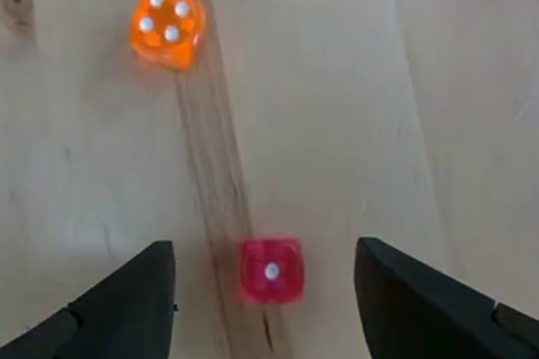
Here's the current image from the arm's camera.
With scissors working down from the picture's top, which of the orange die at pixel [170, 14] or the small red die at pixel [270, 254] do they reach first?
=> the orange die
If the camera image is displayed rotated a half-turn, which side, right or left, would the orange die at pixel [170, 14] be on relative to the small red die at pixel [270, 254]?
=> right
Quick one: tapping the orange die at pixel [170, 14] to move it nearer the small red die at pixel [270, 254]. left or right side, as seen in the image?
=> left
